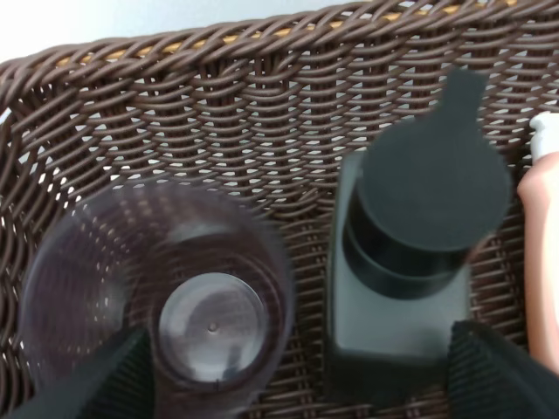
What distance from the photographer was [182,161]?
0.233 m

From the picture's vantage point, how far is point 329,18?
19.9cm

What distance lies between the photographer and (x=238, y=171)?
242mm

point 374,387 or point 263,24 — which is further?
point 263,24

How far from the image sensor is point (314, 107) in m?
0.221

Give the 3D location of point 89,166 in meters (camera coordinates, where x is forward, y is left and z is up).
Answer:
(0.222, 0.081, 0.019)

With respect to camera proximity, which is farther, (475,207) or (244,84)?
(244,84)

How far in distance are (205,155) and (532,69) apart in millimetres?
142

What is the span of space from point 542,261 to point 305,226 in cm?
10.4

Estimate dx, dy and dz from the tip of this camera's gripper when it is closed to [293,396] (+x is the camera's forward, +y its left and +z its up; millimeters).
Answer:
(101, 0, -48)

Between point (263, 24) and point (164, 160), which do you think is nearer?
point (263, 24)

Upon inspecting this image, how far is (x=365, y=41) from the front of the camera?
0.203 meters

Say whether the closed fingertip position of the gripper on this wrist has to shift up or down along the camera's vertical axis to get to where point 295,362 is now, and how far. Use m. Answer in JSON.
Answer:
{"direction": "down", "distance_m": 0.035}

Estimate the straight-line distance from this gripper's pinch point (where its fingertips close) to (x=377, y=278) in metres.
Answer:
0.024

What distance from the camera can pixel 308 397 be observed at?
0.738 feet

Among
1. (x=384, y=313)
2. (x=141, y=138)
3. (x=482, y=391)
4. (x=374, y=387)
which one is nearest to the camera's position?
(x=482, y=391)

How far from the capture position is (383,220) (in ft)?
0.350

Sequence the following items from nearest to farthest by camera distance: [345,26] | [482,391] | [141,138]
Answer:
[482,391] → [345,26] → [141,138]

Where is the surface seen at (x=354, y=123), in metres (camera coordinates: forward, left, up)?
(0.232, -0.031, 0.039)

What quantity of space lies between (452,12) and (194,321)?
16.5 cm

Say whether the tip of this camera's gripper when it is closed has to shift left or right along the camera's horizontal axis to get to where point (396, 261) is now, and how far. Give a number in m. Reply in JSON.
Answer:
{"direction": "right", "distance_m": 0.020}

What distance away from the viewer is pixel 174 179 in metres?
0.239

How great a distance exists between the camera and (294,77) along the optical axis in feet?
0.685

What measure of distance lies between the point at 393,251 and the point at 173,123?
13.4 cm

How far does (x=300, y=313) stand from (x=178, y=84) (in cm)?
11.2

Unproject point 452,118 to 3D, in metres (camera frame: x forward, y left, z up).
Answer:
(0.111, -0.035, 0.020)

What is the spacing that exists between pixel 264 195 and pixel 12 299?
11.5 centimetres
